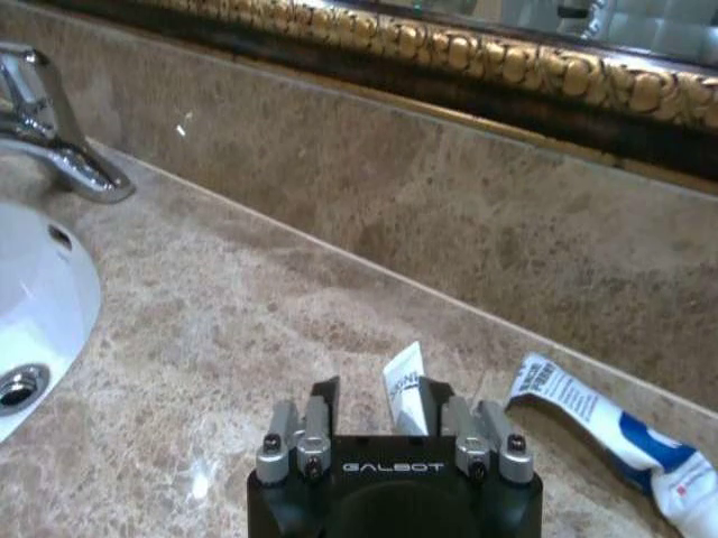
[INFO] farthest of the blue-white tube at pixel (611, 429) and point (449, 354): point (449, 354)
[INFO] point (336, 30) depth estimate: 30.0 centimeters
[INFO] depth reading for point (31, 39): 50.9 centimeters
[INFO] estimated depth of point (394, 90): 30.7 centimeters
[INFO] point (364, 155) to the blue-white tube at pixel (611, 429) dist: 24.7 centimeters
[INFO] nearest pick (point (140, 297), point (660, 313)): point (660, 313)
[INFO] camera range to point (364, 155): 33.8 centimeters
